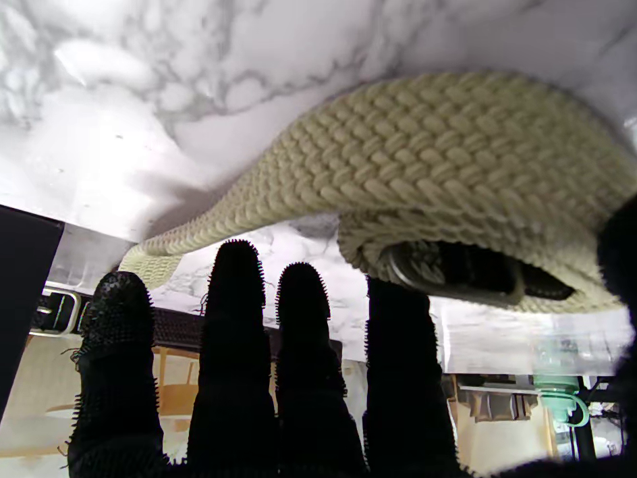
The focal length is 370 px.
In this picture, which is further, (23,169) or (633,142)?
(23,169)

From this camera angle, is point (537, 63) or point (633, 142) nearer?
point (537, 63)

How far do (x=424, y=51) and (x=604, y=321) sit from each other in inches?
13.25

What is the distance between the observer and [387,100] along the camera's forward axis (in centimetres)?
7.2

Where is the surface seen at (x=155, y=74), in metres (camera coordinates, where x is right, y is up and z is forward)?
(-0.038, 0.039, 0.086)

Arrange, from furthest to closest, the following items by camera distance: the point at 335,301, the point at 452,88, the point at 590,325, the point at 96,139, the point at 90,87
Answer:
the point at 590,325 > the point at 335,301 > the point at 96,139 > the point at 90,87 > the point at 452,88

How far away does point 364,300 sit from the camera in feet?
0.931

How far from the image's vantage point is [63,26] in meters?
0.075

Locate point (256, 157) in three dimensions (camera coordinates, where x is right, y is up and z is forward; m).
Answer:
(-0.020, 0.025, 0.115)

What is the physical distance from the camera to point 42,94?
9.3 cm

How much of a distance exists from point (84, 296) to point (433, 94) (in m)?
0.349

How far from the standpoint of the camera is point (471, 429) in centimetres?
223.6

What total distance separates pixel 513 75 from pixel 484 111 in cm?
1.4

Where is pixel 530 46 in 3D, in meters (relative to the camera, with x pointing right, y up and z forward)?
(0.042, 0.038, 0.074)

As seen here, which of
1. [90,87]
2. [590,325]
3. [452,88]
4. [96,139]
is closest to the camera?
[452,88]

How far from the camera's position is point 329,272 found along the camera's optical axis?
0.221 m

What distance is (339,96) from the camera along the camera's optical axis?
0.274ft

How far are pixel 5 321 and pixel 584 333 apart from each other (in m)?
0.439

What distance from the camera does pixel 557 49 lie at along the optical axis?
0.075m

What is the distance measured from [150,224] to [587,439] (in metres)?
1.065

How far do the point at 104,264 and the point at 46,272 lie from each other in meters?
0.073

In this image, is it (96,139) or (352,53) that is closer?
(352,53)

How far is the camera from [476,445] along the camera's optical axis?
222.7 centimetres
